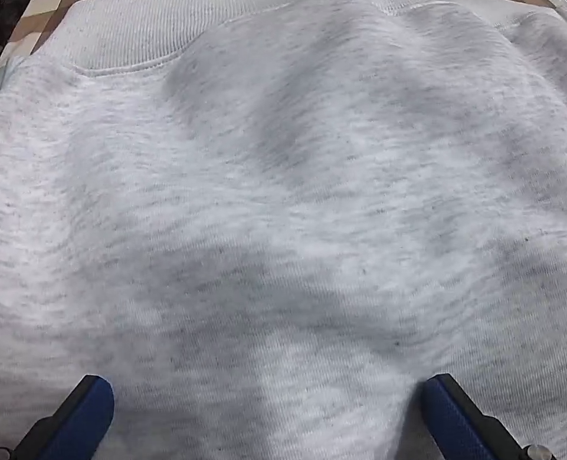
Prompt: Find out if the spot at pixel (445, 271) is farther than 10 in from the camera
Write 1 for yes and 0 for no.
Response: 0

Prompt: i need the depth for the spot at pixel (351, 158)
In inches, please. Roughly is fine.
Response: 5 in.

Prompt: How far does the camera sit from the spot at pixel (62, 211), in inches? Roughly is fine.
Response: 5 in.

Prompt: In three-dimensional space, how far apart are the spot at pixel (62, 211) and the spot at pixel (238, 308), in inches? Roughly is fine.
Response: 3 in.

